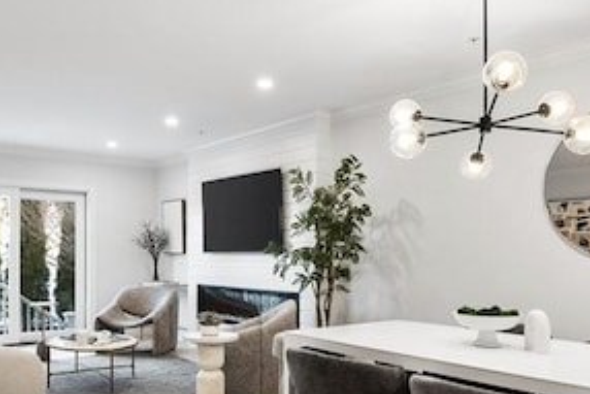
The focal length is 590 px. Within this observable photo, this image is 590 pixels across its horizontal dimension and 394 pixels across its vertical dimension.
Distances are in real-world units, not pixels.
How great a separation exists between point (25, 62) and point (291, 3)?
2118mm

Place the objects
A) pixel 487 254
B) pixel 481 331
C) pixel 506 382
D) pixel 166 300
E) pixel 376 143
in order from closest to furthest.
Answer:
pixel 506 382, pixel 481 331, pixel 487 254, pixel 376 143, pixel 166 300

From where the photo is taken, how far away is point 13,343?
7.30 m

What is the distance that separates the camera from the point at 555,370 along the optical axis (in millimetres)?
2173

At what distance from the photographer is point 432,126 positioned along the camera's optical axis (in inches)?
194

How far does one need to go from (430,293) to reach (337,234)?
36.7 inches

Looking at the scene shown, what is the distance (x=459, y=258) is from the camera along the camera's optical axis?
4573 mm

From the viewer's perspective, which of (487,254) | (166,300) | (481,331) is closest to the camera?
(481,331)

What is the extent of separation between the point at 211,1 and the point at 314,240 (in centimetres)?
274

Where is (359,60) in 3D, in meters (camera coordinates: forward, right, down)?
(4.35, 0.46, -0.94)

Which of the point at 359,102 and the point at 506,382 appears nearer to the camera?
the point at 506,382

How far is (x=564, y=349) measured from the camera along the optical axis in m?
2.69

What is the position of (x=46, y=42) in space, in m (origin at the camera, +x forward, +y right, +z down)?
(3.89, -1.60, -0.97)

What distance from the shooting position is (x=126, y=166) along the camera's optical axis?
8561 millimetres

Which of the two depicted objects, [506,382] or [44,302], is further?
[44,302]

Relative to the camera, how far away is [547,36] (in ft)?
12.7

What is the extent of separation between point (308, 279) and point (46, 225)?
14.5 feet

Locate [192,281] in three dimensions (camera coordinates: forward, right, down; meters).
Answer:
(7.53, -1.33, 1.12)

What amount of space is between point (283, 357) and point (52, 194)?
600cm

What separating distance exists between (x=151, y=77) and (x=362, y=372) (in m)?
3.14

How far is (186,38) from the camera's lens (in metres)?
3.86

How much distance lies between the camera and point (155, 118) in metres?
6.04

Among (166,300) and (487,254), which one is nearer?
(487,254)
